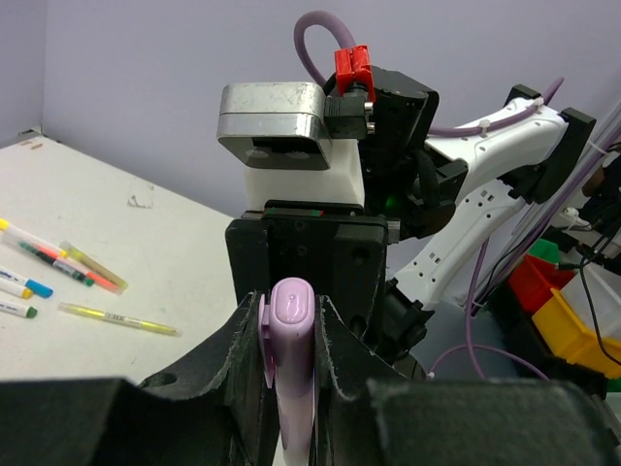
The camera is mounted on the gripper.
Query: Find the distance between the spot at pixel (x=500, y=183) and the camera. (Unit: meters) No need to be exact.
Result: 0.47
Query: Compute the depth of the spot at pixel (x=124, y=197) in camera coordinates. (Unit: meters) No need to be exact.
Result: 0.71
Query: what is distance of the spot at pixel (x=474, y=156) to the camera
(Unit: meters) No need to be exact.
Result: 0.34
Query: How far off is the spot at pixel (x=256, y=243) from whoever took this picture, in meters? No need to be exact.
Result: 0.17
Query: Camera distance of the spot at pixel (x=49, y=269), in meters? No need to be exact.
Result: 0.51
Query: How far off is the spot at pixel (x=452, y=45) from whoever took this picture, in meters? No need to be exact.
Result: 0.64
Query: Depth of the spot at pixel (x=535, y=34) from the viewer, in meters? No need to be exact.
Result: 0.61
